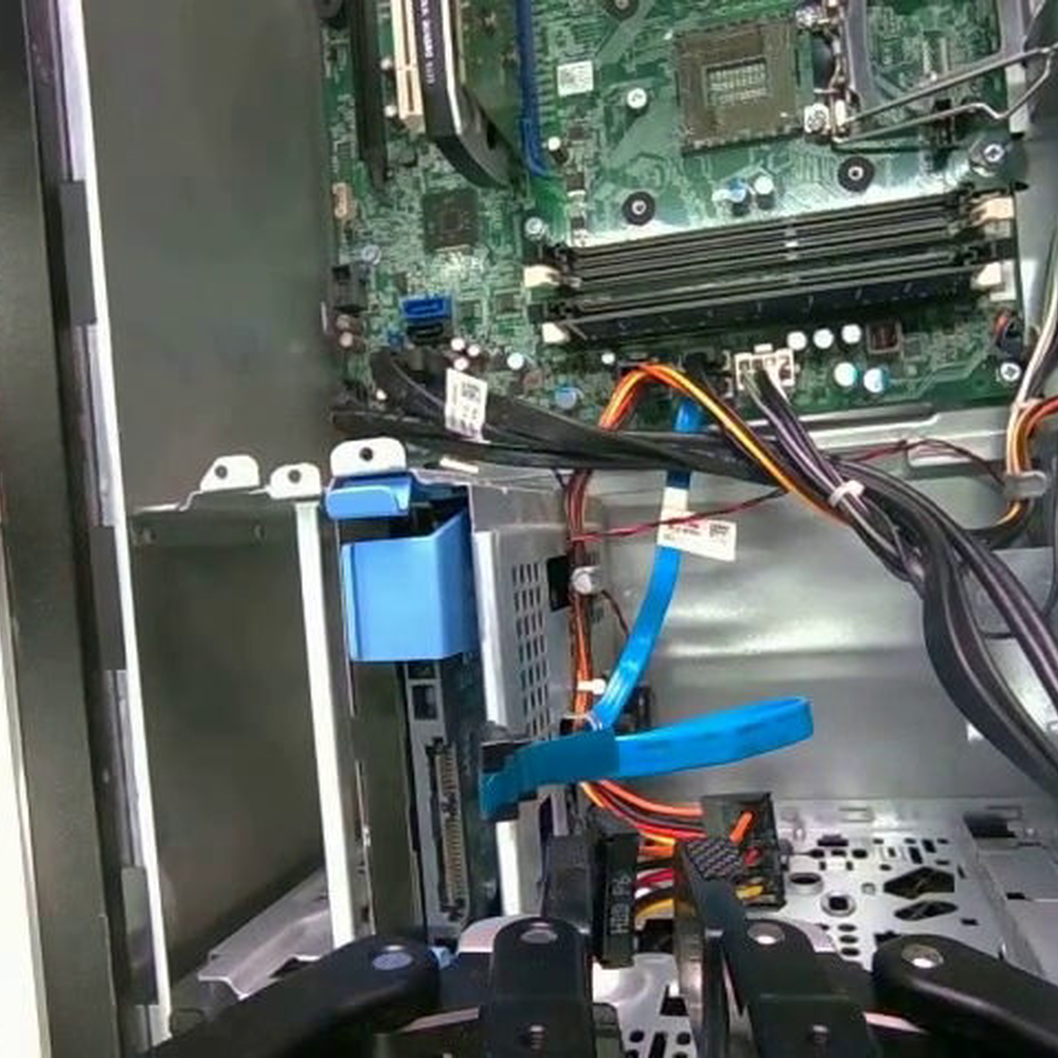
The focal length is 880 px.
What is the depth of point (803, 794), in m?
0.325
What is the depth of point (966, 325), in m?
0.290
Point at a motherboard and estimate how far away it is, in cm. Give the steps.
Location: (587, 188)
Edges: (333, 210), (1012, 210)
Span in the image = 1012 - 333 = 679 px
Physical span ~ 23.9 cm
Distance from the camera = focal length * physical span / span in the image = 880 * 23.9 / 679 = 31.0 cm
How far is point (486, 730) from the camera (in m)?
0.188
